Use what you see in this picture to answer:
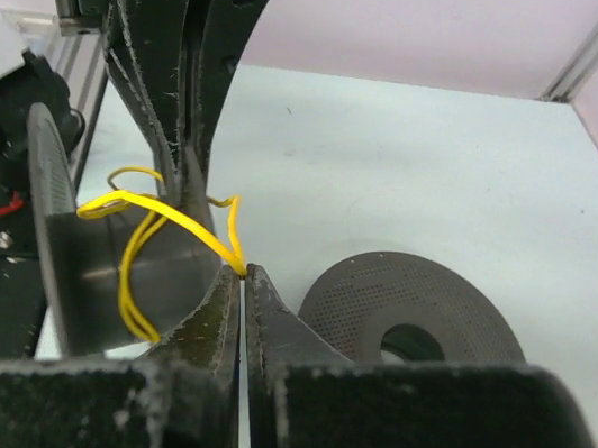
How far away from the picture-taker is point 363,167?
62.3 cm

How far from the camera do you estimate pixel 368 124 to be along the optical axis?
674mm

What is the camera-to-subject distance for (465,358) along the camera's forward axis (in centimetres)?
41.9

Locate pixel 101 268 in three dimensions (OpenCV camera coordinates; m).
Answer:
(-0.098, 0.022, 0.230)

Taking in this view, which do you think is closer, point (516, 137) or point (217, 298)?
point (217, 298)

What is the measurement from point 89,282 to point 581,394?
487mm

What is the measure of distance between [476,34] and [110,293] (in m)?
0.722

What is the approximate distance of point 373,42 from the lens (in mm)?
761

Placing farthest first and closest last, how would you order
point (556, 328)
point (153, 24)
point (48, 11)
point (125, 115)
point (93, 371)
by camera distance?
point (48, 11)
point (125, 115)
point (556, 328)
point (153, 24)
point (93, 371)

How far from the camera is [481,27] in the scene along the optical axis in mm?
756

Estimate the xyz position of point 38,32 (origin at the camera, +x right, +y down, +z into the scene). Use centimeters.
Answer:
(-36.9, -27.3, 64.2)

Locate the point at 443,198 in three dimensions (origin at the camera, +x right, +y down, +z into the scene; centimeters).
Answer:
(17.6, -3.2, 62.1)

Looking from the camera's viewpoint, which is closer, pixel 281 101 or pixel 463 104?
pixel 281 101

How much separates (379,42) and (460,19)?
11.9cm

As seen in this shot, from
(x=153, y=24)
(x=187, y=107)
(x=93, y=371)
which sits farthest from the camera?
(x=187, y=107)

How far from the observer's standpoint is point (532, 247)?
23.86 inches

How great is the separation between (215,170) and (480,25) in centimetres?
47.7

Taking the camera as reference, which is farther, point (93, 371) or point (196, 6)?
point (196, 6)

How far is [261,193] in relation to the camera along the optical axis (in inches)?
22.08

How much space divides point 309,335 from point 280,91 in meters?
0.620

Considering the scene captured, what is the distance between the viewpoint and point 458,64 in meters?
0.810

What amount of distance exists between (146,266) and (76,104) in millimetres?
428

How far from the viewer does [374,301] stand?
43.1 cm
